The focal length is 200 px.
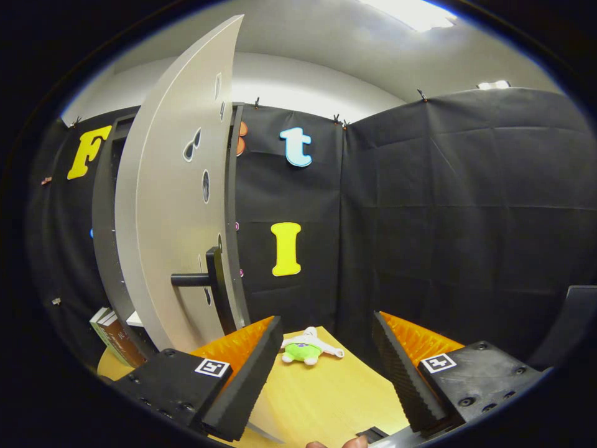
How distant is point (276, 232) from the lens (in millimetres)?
1084

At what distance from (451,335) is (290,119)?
61.16 inches

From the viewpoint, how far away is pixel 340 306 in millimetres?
1266

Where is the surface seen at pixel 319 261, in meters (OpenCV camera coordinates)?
(0.123, 0.260, 1.205)

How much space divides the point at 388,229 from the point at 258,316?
0.901 meters

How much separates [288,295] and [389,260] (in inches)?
24.17

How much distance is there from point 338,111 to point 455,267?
142.3cm

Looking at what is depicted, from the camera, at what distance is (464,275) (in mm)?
568

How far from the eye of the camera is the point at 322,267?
121.7 centimetres

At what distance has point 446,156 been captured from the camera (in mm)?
631

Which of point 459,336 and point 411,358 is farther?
point 459,336

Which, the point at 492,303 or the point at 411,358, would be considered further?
the point at 492,303

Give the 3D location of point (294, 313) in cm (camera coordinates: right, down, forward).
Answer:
(-3.9, 62.2, 113.8)

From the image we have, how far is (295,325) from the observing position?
113.8 cm

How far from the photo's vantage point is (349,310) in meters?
1.195

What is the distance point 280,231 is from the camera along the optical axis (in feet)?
3.582

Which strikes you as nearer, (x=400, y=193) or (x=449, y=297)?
(x=449, y=297)
